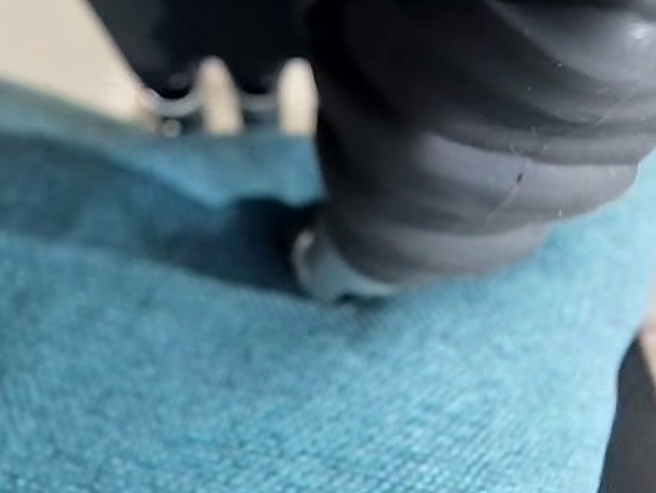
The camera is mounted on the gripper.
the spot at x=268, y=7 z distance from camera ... 0.09 metres
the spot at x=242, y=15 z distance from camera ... 0.09 metres
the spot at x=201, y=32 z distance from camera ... 0.09 metres
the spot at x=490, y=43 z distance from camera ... 0.05 metres
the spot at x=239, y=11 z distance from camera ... 0.09 metres
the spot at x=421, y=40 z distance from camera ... 0.05 metres
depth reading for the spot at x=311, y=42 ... 0.06 metres
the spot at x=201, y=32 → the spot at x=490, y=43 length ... 0.07 metres
